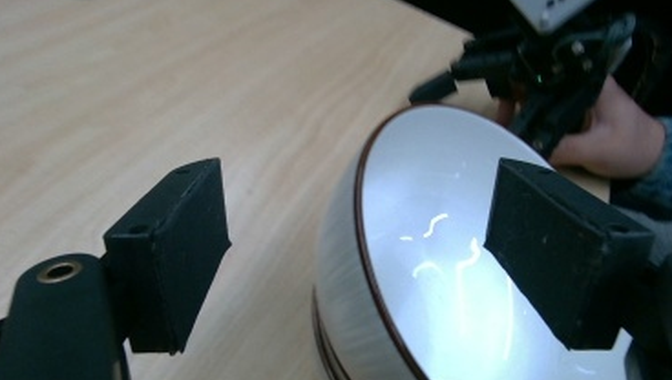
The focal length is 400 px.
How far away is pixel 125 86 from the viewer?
1.008ft

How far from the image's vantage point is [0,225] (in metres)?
0.220

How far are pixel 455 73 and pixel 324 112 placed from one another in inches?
4.41

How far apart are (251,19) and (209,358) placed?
32.8 centimetres

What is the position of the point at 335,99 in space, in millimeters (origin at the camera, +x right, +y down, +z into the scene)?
(-1, -79, 347)

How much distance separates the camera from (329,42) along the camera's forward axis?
0.401 metres

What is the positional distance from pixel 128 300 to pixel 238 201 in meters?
0.192

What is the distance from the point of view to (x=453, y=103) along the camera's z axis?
37.0cm

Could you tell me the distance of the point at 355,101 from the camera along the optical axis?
35.2cm

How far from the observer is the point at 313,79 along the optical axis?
0.359m

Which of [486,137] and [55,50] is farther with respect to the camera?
[55,50]

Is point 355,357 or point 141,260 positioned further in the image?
point 355,357

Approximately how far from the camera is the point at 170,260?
0.075 meters

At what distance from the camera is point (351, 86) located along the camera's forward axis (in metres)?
0.365

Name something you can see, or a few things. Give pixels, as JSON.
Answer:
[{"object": "bowl", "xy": [441, 282]}]

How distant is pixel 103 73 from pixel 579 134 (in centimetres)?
37.6

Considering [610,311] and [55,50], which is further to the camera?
[55,50]

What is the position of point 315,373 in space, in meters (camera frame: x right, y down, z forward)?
(-0.011, 0.095, 0.203)
